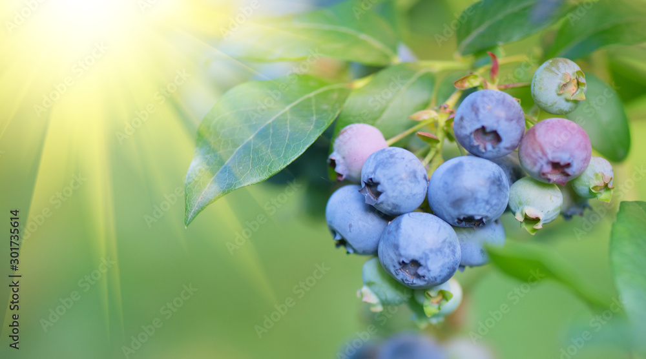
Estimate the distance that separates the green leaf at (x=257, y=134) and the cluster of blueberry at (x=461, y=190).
About 1.7 inches.
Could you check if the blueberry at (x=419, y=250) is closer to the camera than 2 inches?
No.
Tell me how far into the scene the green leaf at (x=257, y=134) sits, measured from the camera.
About 4.3 inches.
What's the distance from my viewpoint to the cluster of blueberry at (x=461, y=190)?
About 3.6 inches.
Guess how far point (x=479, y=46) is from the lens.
About 5.0 inches.
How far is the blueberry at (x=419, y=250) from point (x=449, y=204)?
About 0.4 inches.
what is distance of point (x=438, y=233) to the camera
About 3.6 inches.
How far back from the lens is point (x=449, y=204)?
About 3.6 inches.
